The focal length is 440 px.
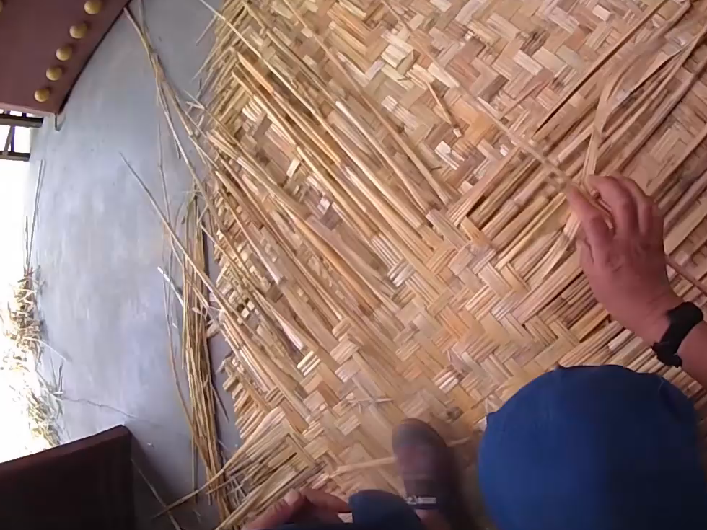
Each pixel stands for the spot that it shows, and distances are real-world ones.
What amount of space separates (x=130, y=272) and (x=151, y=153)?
0.311 m

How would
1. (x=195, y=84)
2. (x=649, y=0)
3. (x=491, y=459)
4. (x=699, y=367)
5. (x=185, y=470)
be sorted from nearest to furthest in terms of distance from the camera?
(x=491, y=459) → (x=699, y=367) → (x=649, y=0) → (x=195, y=84) → (x=185, y=470)

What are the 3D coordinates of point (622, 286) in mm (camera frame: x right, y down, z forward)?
(260, 25, 376)

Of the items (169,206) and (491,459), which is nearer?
(491,459)

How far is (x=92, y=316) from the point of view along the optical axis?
1216 millimetres

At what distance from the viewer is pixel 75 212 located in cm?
125.4

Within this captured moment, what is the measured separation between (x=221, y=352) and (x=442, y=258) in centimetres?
49.3

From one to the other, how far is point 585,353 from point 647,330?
165 mm

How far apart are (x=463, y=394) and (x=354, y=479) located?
26.9cm

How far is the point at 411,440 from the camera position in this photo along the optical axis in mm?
594

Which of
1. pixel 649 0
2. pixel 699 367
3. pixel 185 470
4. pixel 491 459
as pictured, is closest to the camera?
pixel 491 459

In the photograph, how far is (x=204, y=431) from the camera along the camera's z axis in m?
0.938

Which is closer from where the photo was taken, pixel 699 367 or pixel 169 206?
pixel 699 367

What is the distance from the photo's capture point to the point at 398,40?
2.076 feet

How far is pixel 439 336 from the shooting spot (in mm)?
622

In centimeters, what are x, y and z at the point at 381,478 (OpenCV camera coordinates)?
(3.9, 36.2, 68.9)

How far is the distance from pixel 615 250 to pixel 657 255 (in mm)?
50

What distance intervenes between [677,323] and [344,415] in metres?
0.531

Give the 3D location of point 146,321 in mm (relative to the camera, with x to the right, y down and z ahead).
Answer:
(-527, 147, 1033)

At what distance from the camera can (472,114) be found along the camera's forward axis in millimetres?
582

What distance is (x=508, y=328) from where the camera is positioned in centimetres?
57.2

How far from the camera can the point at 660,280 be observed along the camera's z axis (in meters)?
0.366
